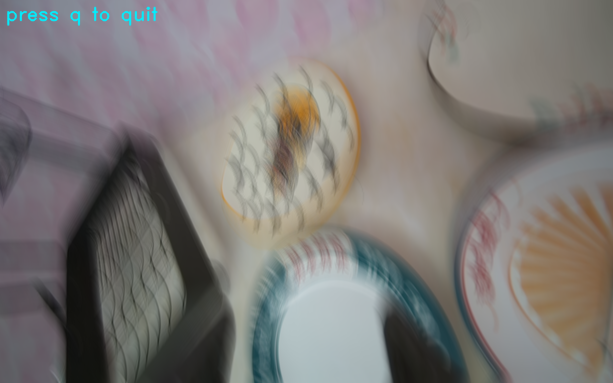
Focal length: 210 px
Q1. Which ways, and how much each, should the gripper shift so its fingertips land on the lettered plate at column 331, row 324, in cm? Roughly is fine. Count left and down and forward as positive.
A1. [-3, +13, +8]

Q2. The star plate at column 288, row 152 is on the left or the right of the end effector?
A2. left

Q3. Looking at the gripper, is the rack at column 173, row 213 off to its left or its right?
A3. left

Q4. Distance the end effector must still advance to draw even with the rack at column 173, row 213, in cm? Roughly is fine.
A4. 23

